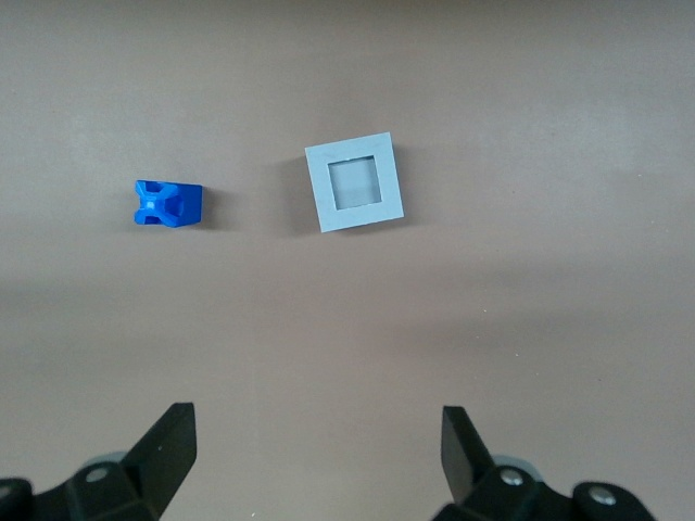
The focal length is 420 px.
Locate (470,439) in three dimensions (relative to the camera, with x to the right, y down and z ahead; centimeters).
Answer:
(3.2, 4.9, 11.4)

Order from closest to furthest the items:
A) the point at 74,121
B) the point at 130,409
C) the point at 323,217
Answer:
1. the point at 323,217
2. the point at 74,121
3. the point at 130,409

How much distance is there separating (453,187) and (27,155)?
51.3cm

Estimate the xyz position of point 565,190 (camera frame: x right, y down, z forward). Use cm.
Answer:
(27.2, -9.0, 53.2)

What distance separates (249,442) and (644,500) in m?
0.576

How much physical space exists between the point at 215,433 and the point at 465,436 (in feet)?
1.716

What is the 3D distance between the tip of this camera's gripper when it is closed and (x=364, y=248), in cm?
38.2

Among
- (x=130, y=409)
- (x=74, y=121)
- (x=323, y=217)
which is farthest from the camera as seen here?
(x=130, y=409)

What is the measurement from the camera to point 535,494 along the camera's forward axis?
91 mm

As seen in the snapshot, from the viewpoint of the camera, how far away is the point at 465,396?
56.7 centimetres

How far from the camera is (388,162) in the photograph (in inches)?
17.29

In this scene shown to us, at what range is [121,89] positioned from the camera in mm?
485

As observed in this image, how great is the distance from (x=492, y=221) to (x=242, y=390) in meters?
0.391

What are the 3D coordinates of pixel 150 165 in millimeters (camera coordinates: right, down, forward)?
(-243, -115, 500)

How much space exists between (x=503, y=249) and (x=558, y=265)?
0.260 ft

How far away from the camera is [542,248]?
0.542 m

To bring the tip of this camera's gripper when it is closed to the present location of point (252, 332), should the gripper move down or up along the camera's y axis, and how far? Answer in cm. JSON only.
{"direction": "down", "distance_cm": 3.9}

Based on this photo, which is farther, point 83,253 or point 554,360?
point 554,360

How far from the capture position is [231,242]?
20.47 inches

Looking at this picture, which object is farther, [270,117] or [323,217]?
[270,117]

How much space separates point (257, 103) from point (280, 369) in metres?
0.334

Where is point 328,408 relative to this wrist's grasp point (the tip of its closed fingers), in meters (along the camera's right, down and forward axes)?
(-0.022, 0.144, 0.404)

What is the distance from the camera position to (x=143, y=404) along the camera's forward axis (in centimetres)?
54.5

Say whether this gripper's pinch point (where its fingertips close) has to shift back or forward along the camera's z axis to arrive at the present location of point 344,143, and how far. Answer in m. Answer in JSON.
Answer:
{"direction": "forward", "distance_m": 0.278}

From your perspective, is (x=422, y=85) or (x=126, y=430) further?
(x=126, y=430)

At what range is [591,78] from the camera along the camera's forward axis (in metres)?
0.512

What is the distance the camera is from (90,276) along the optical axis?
516 mm
